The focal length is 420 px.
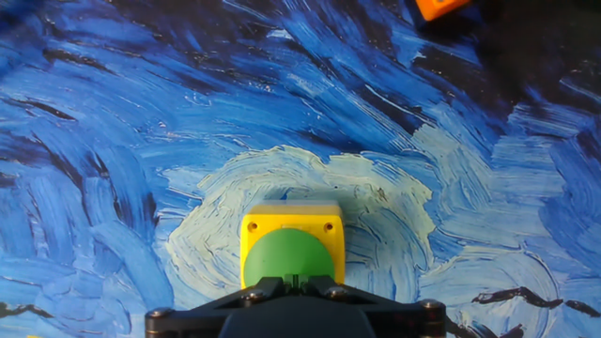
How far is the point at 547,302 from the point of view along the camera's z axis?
343 mm

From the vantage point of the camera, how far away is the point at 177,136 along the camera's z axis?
13.88 inches

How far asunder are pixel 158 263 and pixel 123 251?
0.104ft

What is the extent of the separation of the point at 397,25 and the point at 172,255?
26.4cm

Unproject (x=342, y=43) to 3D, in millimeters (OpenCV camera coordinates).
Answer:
(31, -97, 338)

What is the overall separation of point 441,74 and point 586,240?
0.174 meters

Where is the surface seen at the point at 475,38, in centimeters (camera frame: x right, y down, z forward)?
(13.4, -9.8, 33.0)

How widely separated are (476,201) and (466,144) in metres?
0.047

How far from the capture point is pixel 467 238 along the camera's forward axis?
34.3 cm

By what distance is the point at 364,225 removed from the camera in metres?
0.348

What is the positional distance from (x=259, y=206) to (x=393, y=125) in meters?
0.124

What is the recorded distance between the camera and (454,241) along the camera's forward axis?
344 millimetres

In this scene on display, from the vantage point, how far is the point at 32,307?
375 millimetres

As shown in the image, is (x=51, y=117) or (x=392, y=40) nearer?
(x=392, y=40)

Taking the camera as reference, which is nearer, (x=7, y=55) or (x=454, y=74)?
(x=454, y=74)

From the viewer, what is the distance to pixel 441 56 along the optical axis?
1.093ft

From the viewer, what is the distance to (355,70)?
0.339 meters

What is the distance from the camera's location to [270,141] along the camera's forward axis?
348 millimetres

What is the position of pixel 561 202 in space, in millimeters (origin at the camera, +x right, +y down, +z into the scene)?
(203, 29, 336)

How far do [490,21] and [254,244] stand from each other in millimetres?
246
